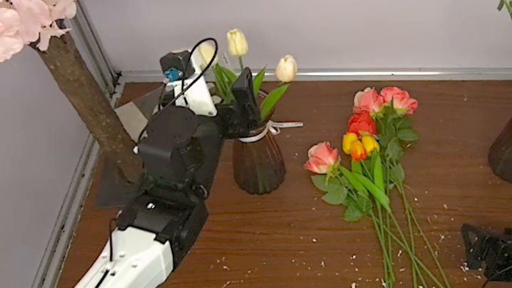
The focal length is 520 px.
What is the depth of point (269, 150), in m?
0.96
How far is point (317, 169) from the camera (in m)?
1.04
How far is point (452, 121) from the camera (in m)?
1.16
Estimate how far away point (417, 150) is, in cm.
107.8
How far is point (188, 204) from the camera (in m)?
0.60
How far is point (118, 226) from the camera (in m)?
0.56
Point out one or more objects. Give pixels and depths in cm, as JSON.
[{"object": "red tulip", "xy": [363, 123], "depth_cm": 107.8}]
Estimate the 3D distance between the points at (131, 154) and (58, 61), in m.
0.26
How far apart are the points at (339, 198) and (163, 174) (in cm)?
49.4
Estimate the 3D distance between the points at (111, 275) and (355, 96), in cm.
70.6
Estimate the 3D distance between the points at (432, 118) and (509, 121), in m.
0.20
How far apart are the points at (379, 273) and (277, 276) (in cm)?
18.2
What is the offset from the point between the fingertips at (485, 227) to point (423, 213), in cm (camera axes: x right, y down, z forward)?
-8.0, -0.2, 12.5
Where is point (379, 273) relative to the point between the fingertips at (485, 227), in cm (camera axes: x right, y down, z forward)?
-17.3, 9.1, 4.6
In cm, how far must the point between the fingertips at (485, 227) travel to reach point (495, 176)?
20.1
